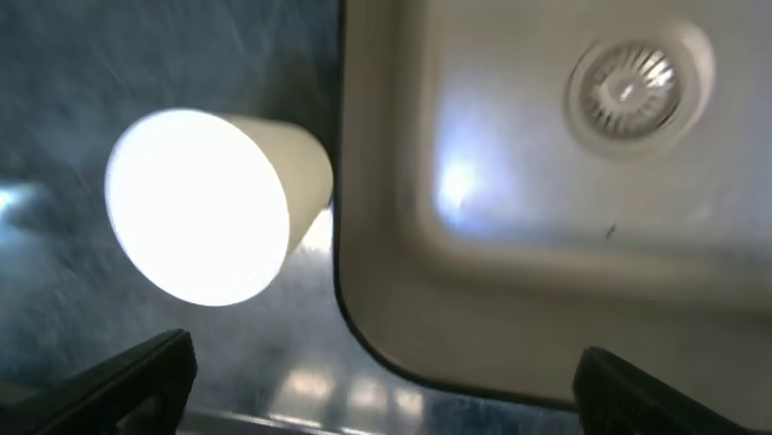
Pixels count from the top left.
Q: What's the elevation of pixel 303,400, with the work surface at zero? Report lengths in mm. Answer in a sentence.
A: Its height is 0 mm.
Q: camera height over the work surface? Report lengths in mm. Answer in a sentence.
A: It's 218 mm up.
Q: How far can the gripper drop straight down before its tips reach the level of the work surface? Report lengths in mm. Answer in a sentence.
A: The drop is 135 mm.
